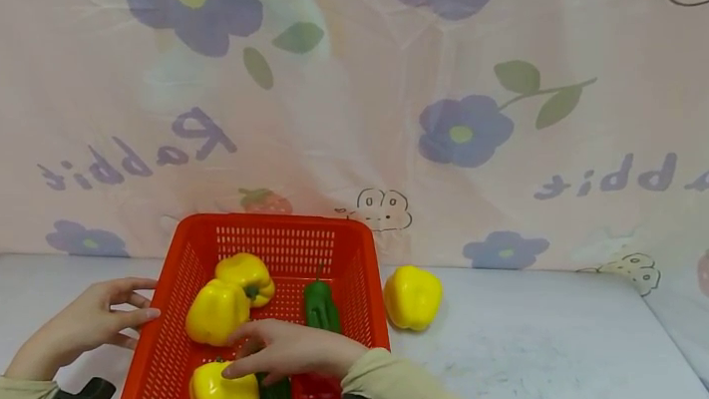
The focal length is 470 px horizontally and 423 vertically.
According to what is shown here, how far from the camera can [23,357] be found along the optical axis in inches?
14.07

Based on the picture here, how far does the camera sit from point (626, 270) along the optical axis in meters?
0.758

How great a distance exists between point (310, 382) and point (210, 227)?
0.282 m

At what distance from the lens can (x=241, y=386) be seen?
465mm

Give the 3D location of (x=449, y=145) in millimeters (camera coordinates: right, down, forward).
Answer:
(105, -66, 556)

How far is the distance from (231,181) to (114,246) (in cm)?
23.7

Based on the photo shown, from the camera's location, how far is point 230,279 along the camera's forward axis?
0.586 m

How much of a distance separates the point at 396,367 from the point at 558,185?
1.150ft

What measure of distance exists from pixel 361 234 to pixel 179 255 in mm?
241

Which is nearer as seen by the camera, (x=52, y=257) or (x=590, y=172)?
(x=590, y=172)

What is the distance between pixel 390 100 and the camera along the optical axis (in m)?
0.513

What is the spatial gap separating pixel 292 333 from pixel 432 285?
0.257 metres

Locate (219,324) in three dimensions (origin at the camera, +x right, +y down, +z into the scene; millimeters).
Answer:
(-159, 163, 523)

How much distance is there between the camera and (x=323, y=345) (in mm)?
411

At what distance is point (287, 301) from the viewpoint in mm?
658

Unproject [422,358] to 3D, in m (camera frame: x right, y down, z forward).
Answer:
(0.090, 0.230, 0.599)

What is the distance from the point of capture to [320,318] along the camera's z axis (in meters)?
0.593

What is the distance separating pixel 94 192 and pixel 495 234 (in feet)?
1.796

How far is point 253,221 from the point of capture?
64.1 centimetres
